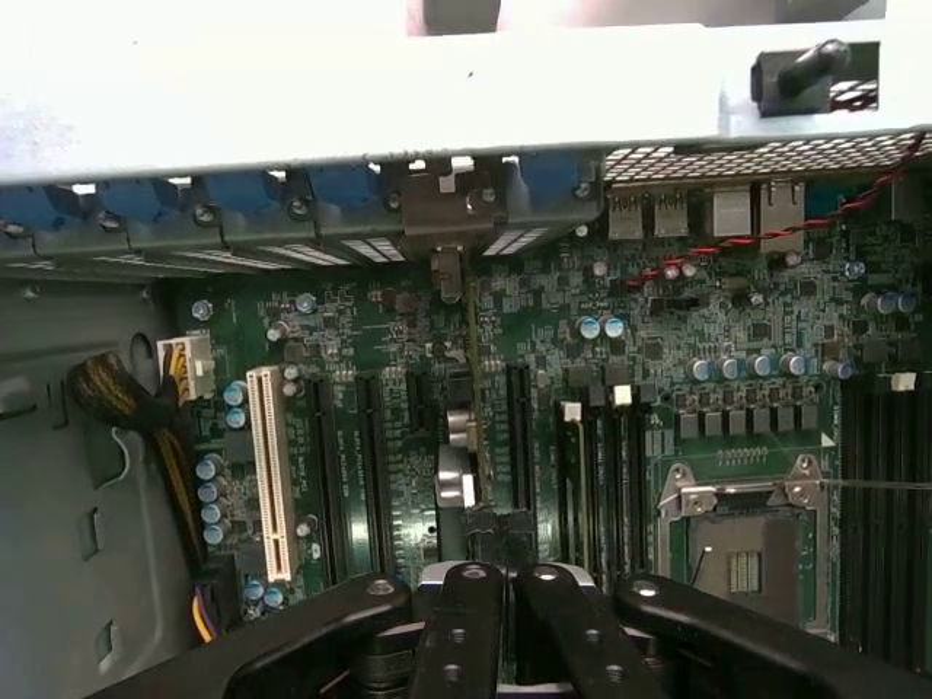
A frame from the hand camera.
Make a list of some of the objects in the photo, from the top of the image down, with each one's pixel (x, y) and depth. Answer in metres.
blue capacitor: [589, 328]; 0.231 m
white power connector: [200, 364]; 0.213 m
white expansion slot: [264, 383]; 0.222 m
black yellow cable bundle: [101, 385]; 0.165 m
blue capacitor: [235, 393]; 0.228 m
black memory slot: [519, 395]; 0.235 m
black memory slot: [854, 401]; 0.242 m
black memory slot: [370, 404]; 0.230 m
green circuit board: [658, 415]; 0.242 m
blue capacitor: [236, 418]; 0.228 m
black memory slot: [615, 420]; 0.234 m
black memory slot: [324, 450]; 0.235 m
black memory slot: [900, 459]; 0.246 m
blue capacitor: [210, 465]; 0.231 m
black memory slot: [637, 466]; 0.242 m
black memory slot: [919, 507]; 0.249 m
blue capacitor: [213, 535]; 0.233 m
blue capacitor: [254, 590]; 0.236 m
blue capacitor: [273, 597]; 0.237 m
black memory slot: [875, 628]; 0.255 m

